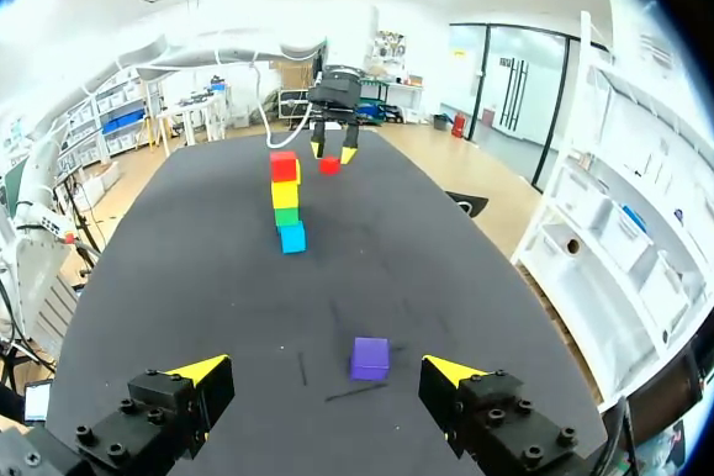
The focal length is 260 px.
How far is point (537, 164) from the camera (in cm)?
242.9
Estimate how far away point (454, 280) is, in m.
0.317
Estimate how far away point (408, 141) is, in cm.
304.0
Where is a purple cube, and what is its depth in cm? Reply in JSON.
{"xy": [371, 358], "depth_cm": 20.9}
